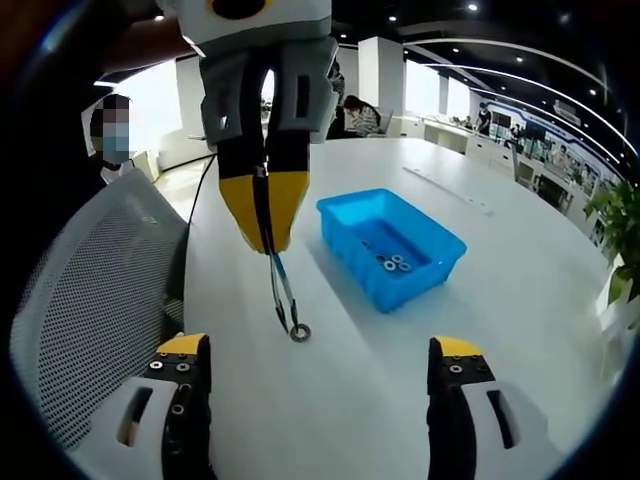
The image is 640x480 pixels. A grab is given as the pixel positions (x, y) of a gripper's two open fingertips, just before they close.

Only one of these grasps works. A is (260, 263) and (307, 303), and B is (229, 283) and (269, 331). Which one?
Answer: A

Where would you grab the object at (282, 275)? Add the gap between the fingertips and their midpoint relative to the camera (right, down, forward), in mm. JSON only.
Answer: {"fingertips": [[258, 288], [288, 269]], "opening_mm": 29, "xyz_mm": [-36, 25, 157]}

